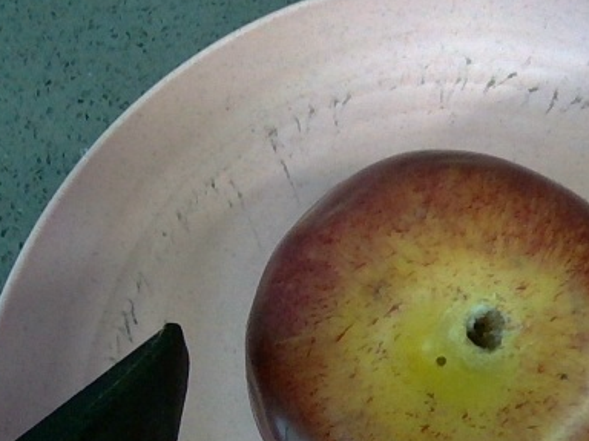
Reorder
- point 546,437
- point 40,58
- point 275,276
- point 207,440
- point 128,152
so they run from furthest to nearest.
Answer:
point 40,58 → point 128,152 → point 207,440 → point 275,276 → point 546,437

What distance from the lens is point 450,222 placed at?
9.0cm

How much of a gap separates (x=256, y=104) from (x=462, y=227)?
11.2cm

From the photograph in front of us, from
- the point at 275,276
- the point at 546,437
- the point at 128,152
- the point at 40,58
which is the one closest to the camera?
the point at 546,437

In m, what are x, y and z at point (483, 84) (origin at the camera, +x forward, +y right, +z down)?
(0.179, 0.057, -0.041)

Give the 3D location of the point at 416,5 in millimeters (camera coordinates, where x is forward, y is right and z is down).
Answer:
(177, 36, -63)

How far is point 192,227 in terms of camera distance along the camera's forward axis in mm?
185

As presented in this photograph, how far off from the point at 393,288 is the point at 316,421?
0.85 inches

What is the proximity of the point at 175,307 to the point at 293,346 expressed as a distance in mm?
92

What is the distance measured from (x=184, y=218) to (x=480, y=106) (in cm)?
9.4

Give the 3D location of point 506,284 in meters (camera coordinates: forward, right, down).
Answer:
(0.084, 0.030, 0.009)

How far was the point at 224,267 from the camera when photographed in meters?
0.179

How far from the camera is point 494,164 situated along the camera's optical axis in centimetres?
9.7

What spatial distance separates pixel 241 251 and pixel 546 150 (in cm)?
9.3

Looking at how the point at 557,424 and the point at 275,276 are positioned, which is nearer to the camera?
the point at 557,424

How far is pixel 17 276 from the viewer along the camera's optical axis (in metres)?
0.165

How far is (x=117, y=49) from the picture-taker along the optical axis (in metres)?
0.234

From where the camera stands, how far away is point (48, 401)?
162 mm

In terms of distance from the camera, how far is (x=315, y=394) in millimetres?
86

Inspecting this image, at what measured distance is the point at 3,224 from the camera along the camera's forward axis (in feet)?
0.689

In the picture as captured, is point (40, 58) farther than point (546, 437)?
Yes
